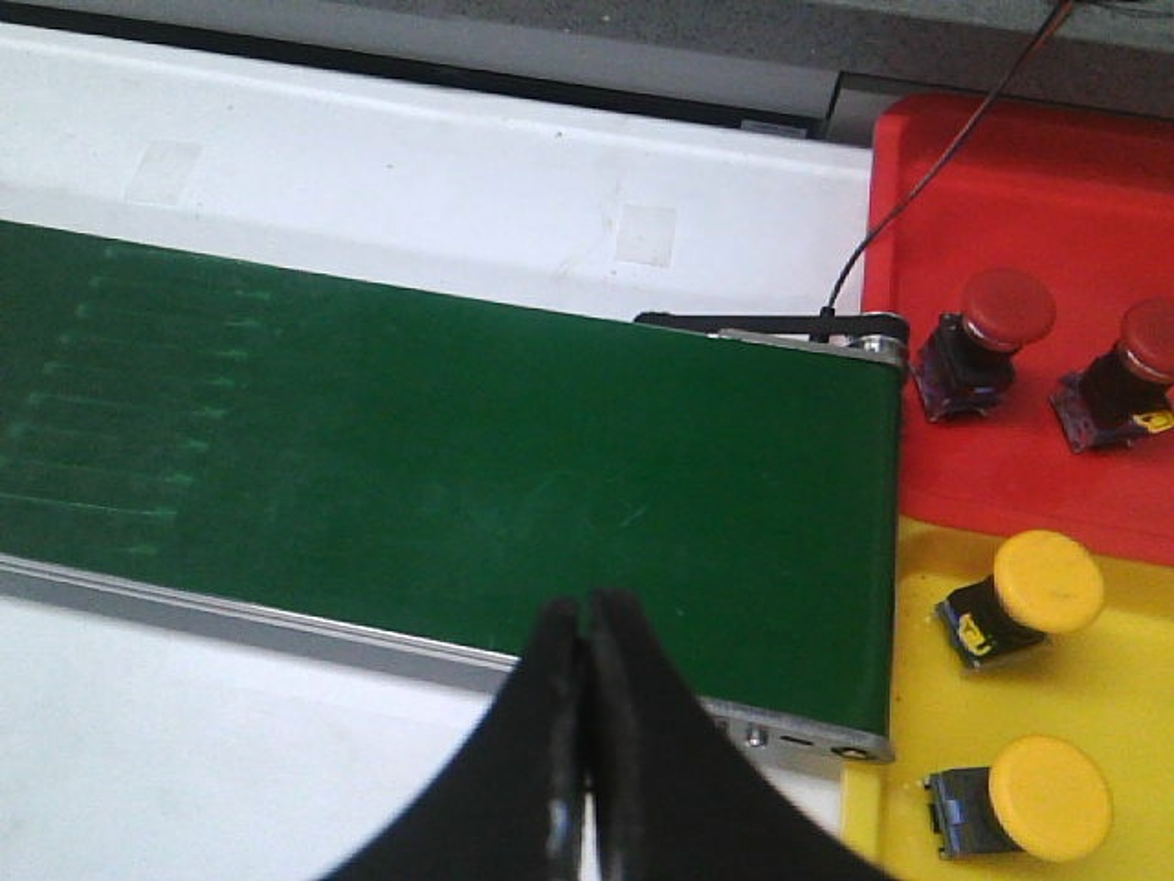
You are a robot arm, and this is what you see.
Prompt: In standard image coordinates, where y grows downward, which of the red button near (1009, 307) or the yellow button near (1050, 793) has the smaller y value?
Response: the red button

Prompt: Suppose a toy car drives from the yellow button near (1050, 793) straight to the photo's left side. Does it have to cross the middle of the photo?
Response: yes

